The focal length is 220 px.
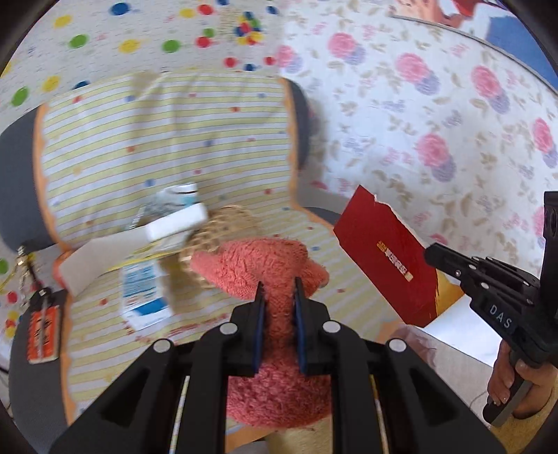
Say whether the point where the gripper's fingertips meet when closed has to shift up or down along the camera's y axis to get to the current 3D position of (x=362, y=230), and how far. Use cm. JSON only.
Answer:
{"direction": "up", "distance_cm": 4.0}

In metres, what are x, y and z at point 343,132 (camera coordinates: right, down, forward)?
(0.226, -0.359, 0.662)

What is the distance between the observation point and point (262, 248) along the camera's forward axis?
133 millimetres

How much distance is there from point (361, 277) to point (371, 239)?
16.6 centimetres

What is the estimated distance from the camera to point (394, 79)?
465 millimetres

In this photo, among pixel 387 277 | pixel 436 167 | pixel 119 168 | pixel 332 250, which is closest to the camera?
pixel 387 277

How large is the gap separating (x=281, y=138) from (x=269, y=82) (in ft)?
0.493

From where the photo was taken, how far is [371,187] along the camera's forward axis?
0.685 metres

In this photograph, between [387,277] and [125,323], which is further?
[125,323]

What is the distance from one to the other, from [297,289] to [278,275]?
1.6 centimetres

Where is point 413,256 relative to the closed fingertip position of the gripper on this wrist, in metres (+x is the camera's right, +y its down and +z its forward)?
(0.125, -0.016, 0.040)

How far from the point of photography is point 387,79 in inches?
18.87

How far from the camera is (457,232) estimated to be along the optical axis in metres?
0.526

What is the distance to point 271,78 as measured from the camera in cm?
42.3

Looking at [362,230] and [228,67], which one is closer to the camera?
[362,230]

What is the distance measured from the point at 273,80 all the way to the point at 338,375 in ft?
1.844

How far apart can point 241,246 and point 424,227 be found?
70.0cm

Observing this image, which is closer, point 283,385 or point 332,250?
point 283,385

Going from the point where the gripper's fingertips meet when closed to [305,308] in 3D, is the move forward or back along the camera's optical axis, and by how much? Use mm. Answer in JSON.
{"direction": "back", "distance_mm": 36}

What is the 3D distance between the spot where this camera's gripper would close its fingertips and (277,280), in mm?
16

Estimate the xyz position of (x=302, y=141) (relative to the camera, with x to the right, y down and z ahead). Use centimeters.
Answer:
(6.2, -24.2, 51.4)

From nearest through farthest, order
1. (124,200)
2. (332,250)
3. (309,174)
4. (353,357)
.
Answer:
(353,357)
(124,200)
(332,250)
(309,174)

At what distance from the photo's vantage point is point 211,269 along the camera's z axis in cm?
13.8

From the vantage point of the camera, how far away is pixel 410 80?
1.425ft

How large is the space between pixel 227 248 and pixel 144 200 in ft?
0.942

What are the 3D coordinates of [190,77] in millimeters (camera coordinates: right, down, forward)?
(-174, -314, 314)

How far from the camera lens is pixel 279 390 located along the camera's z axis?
0.080m
